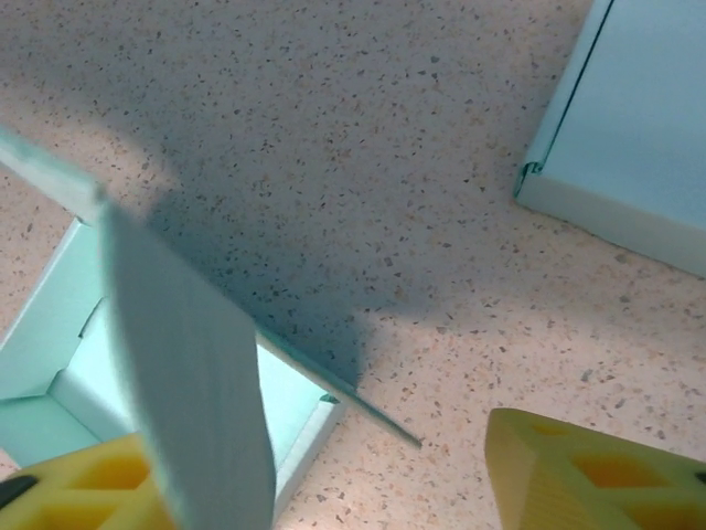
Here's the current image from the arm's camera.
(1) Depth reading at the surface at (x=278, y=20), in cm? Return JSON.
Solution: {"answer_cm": 24.3}
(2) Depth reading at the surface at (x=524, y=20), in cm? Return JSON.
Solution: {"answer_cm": 21.0}
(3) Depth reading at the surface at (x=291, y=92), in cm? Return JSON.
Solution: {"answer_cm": 23.4}
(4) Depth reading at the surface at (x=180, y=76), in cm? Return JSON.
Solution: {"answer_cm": 25.3}
